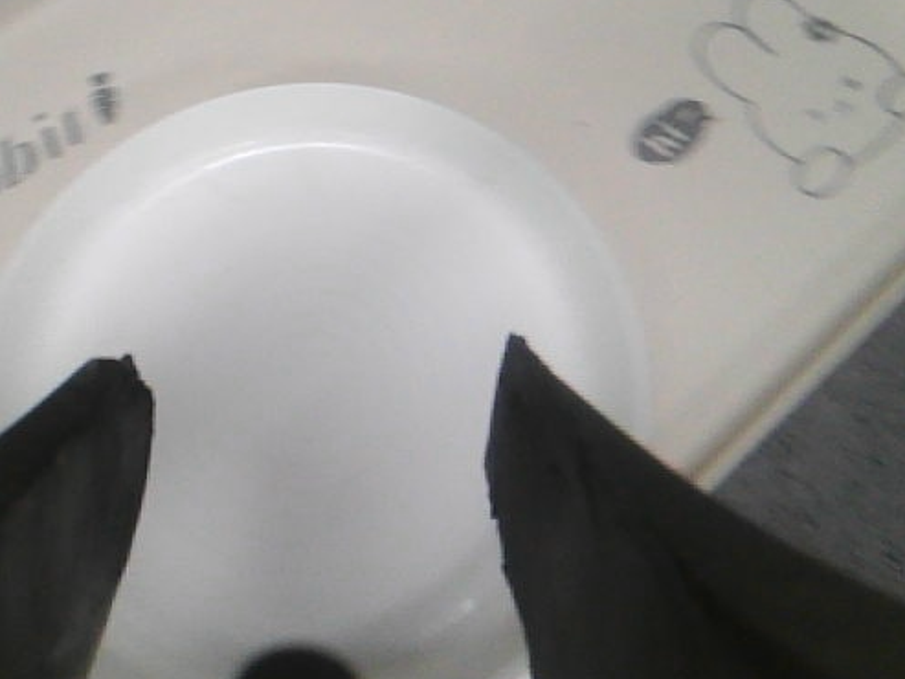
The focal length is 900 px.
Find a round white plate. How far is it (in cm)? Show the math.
Position in the image: (314, 259)
Edge pixels: (304, 85), (304, 643)
Size in pixels = 643 - 85 = 558 px
Real size ~ 15.9 cm
Depth = focal length * real size / size in pixels = 900 * 15.9 / 558 = 25.6 cm
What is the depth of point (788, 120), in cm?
30.8
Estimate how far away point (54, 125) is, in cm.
29.5
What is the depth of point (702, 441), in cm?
26.2
